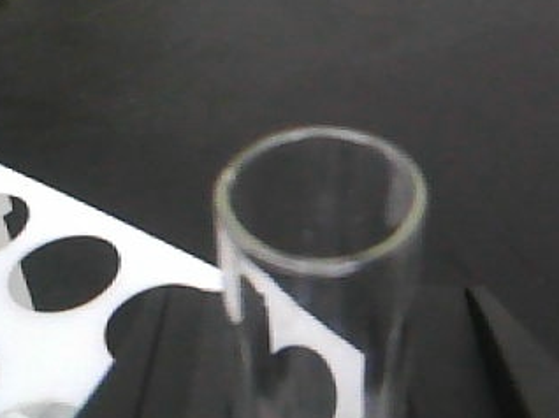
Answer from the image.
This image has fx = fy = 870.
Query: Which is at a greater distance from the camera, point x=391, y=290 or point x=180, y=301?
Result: point x=180, y=301
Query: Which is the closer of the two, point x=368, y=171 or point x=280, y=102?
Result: point x=368, y=171
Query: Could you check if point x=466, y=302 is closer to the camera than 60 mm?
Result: no
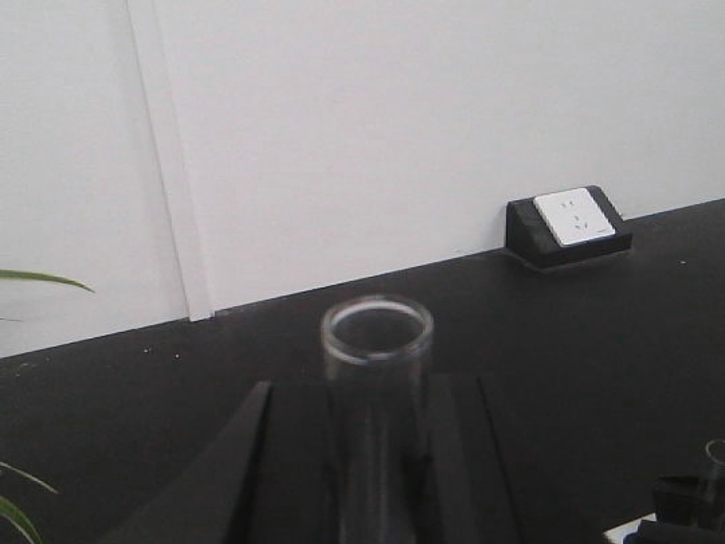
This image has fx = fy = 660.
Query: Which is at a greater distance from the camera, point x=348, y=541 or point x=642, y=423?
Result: point x=642, y=423
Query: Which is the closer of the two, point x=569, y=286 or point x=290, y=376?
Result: point x=290, y=376
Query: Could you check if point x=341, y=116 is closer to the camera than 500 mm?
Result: no
